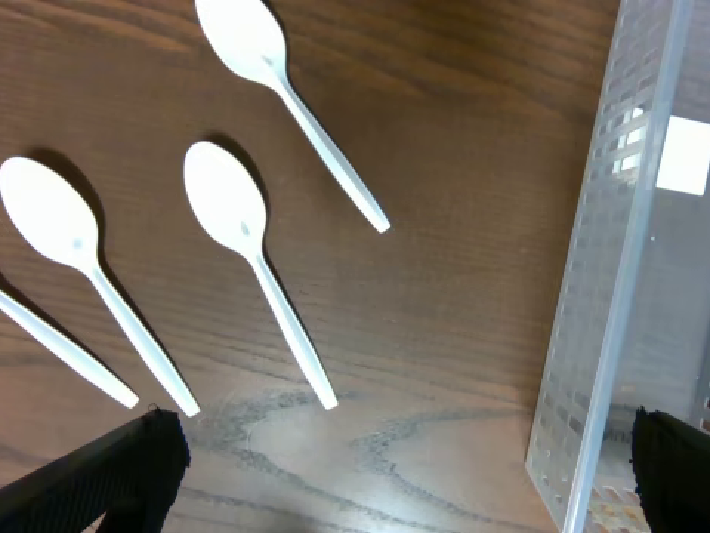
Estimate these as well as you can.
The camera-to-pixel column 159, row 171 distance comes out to 284 millimeters.
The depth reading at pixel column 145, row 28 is 280 millimeters.
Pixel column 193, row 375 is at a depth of 290 millimeters.
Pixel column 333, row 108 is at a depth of 282 millimeters.
